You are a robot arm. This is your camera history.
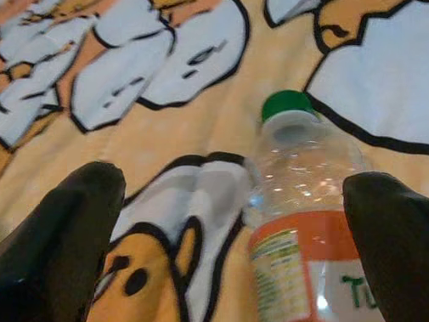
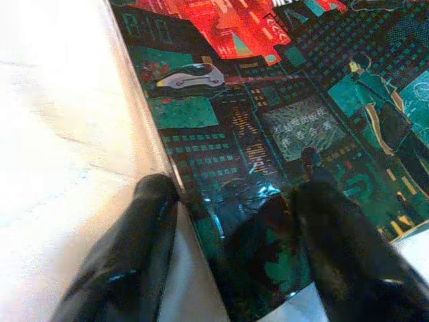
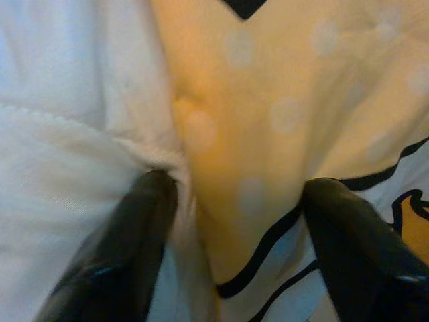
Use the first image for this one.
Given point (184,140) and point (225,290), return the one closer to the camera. Point (225,290), it seems.
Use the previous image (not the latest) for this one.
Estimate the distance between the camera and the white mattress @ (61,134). Somewhere near 4.0 in.
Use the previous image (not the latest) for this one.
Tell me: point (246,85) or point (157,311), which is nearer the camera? It's point (157,311).
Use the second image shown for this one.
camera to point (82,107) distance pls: 4.2 in.
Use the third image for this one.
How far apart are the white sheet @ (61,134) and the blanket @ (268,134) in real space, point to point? Looks like 2.4 in.
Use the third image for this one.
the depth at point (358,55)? Its depth is about 3.5 in.
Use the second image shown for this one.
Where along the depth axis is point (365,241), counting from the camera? 2.5 in from the camera.
